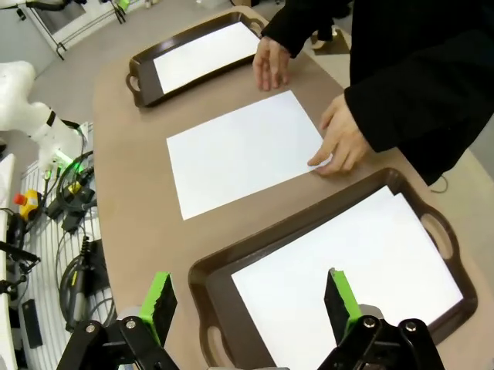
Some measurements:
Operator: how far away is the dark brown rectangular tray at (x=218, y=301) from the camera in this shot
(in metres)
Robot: 0.406
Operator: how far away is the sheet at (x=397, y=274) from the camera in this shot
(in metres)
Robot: 0.367
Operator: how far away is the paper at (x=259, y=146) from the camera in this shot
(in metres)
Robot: 0.530
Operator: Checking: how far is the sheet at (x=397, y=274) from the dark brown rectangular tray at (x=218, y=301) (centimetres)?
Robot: 27.7
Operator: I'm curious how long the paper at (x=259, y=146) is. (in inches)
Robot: 11.5
